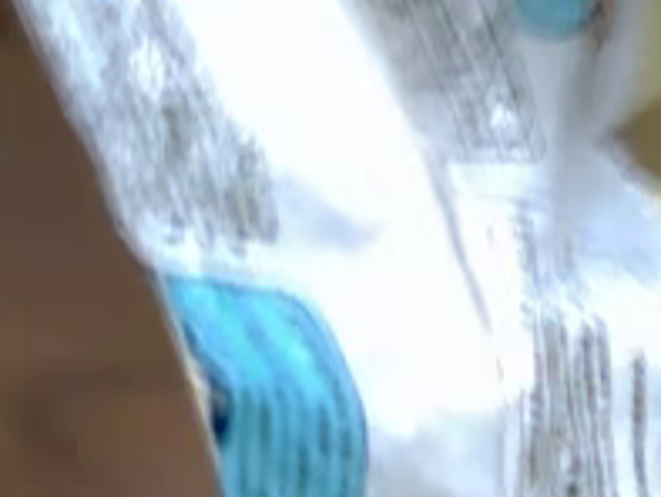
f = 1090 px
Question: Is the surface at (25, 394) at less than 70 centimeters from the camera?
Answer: yes

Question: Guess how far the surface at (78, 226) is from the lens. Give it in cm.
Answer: 23.8 centimeters

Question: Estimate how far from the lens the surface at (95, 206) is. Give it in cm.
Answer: 22.9 centimeters

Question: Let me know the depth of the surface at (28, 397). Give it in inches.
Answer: 12.1 inches

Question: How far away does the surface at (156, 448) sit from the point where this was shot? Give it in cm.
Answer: 28.1 centimeters

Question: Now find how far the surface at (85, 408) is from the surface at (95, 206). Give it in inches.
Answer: 3.2 inches

